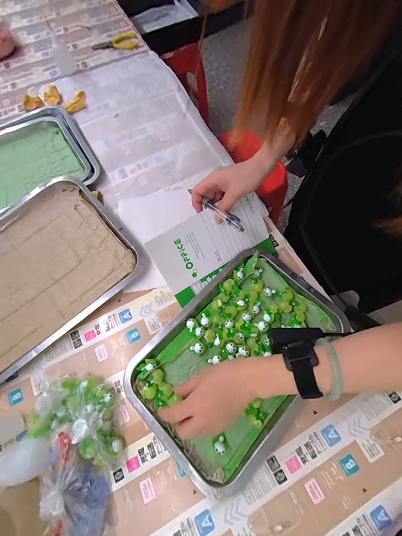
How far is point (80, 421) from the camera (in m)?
0.292
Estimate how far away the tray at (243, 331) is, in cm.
36.2
